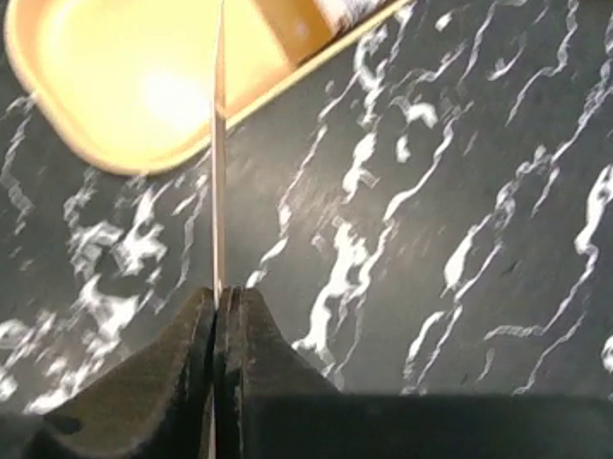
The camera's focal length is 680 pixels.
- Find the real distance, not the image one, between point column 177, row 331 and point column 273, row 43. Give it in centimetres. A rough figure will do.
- I get 24 cm.
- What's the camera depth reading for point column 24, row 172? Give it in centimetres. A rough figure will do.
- Depth: 31 cm.
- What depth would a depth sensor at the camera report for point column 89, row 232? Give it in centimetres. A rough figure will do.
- I'd estimate 32 cm.
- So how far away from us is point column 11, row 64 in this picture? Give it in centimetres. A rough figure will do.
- 31 cm.
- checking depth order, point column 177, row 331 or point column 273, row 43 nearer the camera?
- Point column 177, row 331 is nearer.
